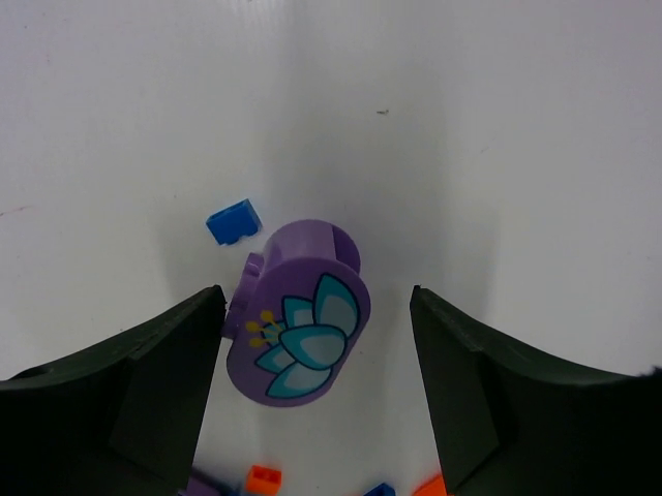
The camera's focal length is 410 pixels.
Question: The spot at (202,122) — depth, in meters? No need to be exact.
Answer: About 0.13 m.

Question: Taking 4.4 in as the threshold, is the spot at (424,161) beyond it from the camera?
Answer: Yes.

